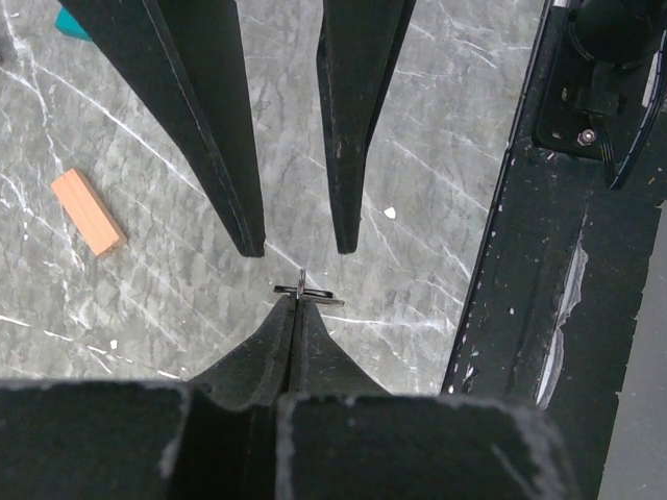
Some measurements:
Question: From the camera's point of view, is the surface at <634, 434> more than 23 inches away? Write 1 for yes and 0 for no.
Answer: 0

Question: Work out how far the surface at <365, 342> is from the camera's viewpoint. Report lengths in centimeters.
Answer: 34.4 centimeters.

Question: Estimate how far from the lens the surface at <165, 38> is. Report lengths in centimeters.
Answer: 8.2 centimeters.

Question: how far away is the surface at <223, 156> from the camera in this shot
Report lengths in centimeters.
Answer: 10.5 centimeters.

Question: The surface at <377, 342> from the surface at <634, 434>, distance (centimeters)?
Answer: 19.1 centimeters.

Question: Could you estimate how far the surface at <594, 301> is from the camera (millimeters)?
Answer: 334 millimeters.

